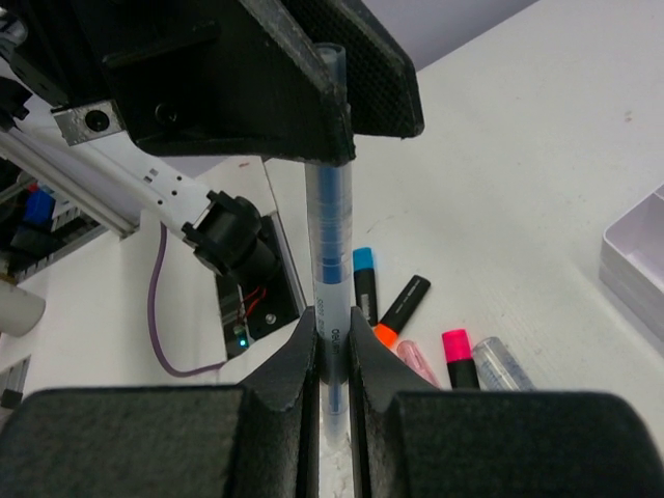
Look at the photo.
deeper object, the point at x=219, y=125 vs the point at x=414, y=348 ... the point at x=414, y=348
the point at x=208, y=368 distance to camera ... 54.0 cm
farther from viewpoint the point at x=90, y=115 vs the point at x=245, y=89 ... the point at x=90, y=115
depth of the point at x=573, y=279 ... 41.6 cm
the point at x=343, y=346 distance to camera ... 11.5 cm
